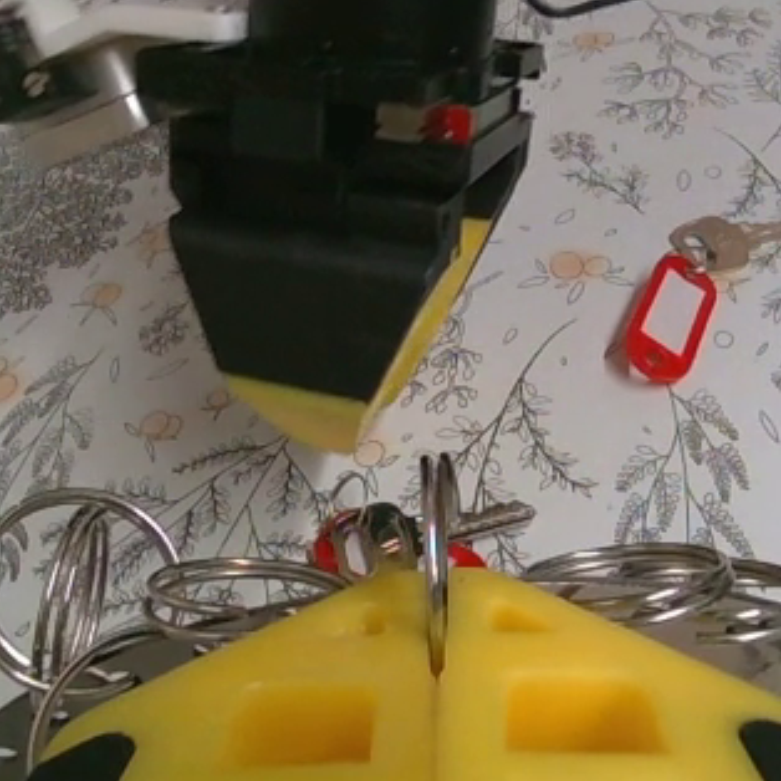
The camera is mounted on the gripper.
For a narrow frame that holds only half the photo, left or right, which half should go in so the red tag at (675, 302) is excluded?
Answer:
Left
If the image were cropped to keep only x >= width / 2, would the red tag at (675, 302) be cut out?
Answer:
No
